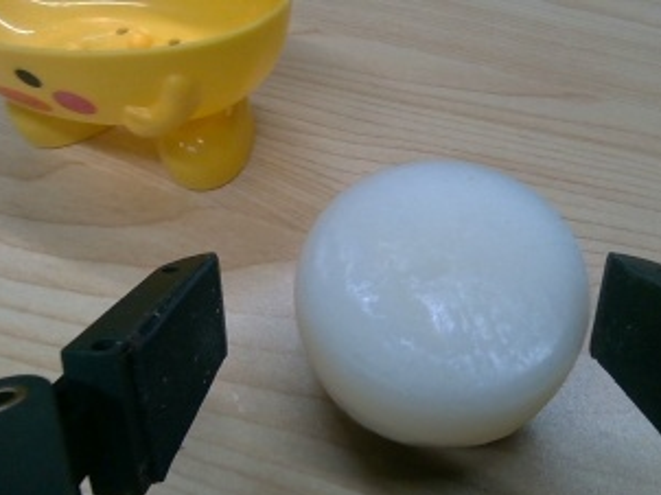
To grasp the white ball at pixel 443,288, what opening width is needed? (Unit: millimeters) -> 60
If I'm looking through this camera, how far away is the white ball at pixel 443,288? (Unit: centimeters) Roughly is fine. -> 10
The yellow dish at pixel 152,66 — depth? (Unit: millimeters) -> 110
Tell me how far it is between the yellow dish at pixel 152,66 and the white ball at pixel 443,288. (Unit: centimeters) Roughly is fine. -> 8
